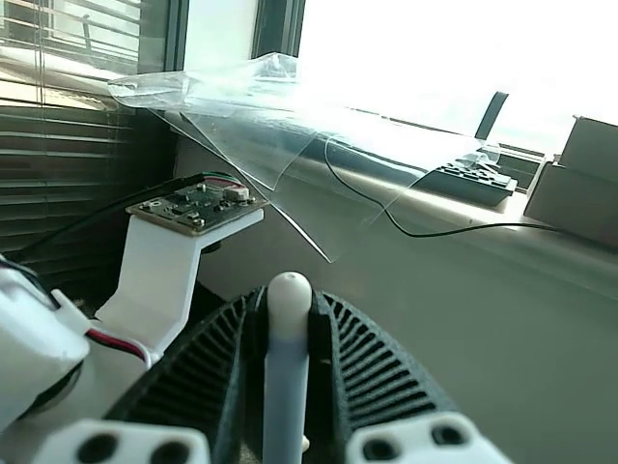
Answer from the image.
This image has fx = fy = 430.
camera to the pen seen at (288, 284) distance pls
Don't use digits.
thirteen centimetres

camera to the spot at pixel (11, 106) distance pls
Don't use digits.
fifty-four centimetres

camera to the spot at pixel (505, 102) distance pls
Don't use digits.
fifty-five centimetres

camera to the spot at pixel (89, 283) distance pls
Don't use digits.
seventy-one centimetres

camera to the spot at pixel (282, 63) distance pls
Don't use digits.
sixty-seven centimetres

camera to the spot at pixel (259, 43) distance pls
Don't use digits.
eighty-three centimetres

